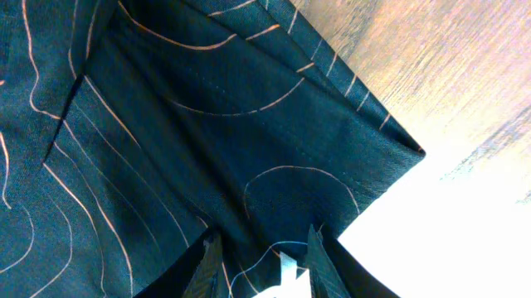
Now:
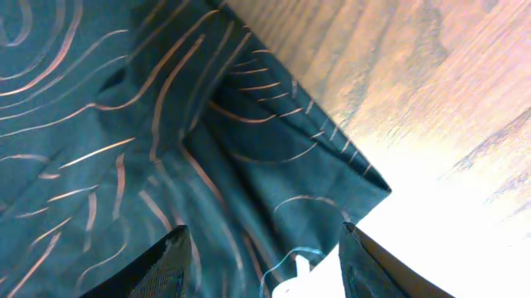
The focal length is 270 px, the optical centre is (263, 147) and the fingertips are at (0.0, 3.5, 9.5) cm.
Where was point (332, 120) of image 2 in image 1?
[329, 43]
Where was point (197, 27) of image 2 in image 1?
out of view
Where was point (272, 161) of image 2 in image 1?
[235, 112]
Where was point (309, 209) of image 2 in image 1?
[296, 185]
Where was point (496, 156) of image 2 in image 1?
out of view
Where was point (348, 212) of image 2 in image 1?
[356, 188]
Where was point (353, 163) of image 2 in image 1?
[364, 112]
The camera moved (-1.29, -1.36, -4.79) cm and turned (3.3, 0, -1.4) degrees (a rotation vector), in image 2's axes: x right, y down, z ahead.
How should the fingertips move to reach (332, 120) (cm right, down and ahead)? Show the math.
Same point in image 1: (329, 43)
Lens distortion: small
With the camera's turn undone = (329, 43) rotated by (-3.3, 0, 1.4) degrees = (330, 62)
Parallax in y = 62 - 120 = -58 px
Pixels from centre = 62 - 147 = -85 px
Depth = (focal length * move down - pixels from centre * move ahead) / parallax = (270 * (-1.36) - (-85) * (-4.79)) / (-58) = (-367.2 - 407.15) / (-58) = -774.35 / (-58) = 13.4 cm
Right of the camera = (x - centre x) * depth / focal length = (332 - 263) * 13.4 / 270 = 3.4 cm
Down from the camera = (y - centre y) * depth / focal length = (120 - 147) * 13.4 / 270 = -1.3 cm
Offset = (right, down, depth) - fingertips = (3.4, -1.3, 13.4) - (0.0, 3.5, 9.5) = (3.4, -4.8, 3.9) cm
Between the fingers? no
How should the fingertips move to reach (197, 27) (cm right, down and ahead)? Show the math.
Same point in image 1: out of view, so can't triangulate
Depth by eye ~ 13.1 cm
Right of the camera = (x - centre x) * depth / focal length = (197 - 263) * 13.1 / 270 = -3.2 cm
Down from the camera = (y - centre y) * depth / focal length = (27 - 147) * 13.1 / 270 = -5.8 cm
Offset = (right, down, depth) - fingertips = (-3.2, -5.8, 13.1) - (0.0, 3.5, 9.5) = (-3.2, -9.3, 3.6) cm
Between the fingers? no
